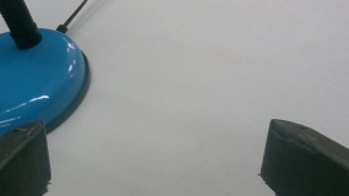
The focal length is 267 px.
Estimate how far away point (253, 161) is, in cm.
16.3
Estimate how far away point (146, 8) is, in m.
0.302
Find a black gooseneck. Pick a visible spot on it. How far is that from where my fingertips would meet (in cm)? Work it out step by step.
Where the fingertips would meet: pixel (157, 152), depth ≈ 11.2 cm
Black gooseneck: pixel (12, 18), depth ≈ 21.7 cm
Ahead = object depth - fingertip depth = 21.7 - 11.2 = 10.5 cm
Right of the fingertips ≈ -11.0 cm
Down from the fingertips ≈ -10.3 cm
Total distance = √(ahead² + right² + down²) = √(10.5² + (-11.0)² + (-10.3)²) = 18.4 cm
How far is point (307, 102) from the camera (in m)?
0.187
